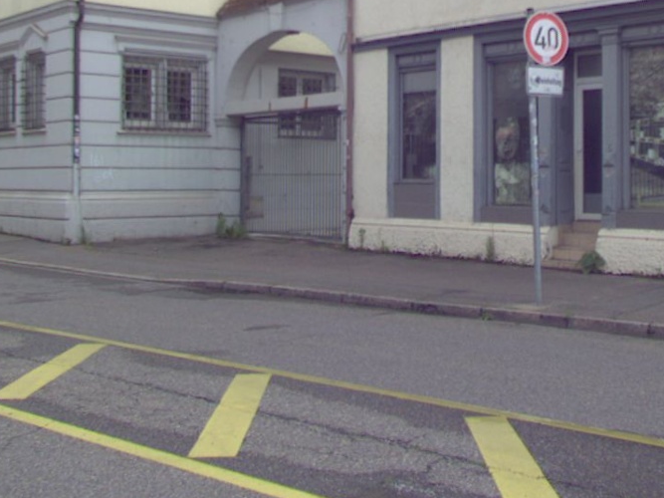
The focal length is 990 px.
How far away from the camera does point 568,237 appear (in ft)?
47.1

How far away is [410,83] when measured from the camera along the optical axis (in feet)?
54.7

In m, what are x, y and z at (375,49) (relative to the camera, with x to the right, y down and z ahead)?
(0.76, -3.35, 16.96)

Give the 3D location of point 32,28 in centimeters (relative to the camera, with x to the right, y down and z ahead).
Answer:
(-603, -434, 2019)

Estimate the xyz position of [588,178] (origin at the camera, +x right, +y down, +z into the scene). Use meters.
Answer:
(3.83, -1.02, 14.58)

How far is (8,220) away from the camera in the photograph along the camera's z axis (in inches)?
840

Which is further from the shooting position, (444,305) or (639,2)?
(639,2)

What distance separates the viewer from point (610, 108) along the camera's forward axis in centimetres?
1335

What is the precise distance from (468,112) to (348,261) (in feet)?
9.83

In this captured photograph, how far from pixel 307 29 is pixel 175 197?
4562 millimetres

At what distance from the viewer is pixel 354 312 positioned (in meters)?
11.2

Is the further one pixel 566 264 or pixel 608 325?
pixel 566 264

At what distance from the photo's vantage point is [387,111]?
1686cm

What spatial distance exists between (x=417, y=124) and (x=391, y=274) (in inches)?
140

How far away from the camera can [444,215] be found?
15.9 metres

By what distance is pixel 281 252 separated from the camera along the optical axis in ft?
58.2

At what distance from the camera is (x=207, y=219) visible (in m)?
21.1

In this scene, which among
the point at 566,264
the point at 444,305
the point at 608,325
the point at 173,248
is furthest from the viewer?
the point at 173,248

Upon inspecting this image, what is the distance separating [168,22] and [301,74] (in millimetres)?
3516

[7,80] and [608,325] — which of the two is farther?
[7,80]

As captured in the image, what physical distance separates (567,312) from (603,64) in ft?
15.5

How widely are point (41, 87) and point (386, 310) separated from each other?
480 inches

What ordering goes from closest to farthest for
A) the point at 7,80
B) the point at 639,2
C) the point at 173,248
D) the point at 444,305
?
the point at 444,305, the point at 639,2, the point at 173,248, the point at 7,80
